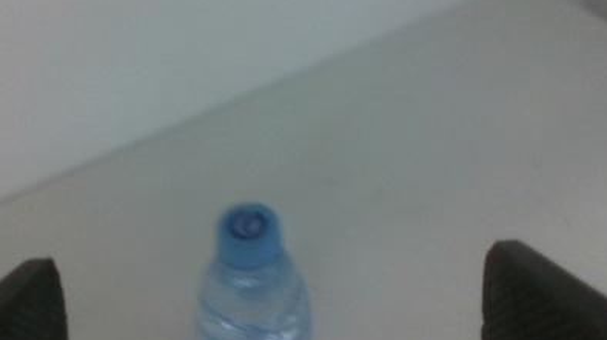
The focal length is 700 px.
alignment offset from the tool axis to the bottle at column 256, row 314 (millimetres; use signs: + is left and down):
[+5, +136]
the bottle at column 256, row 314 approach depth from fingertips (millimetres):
182
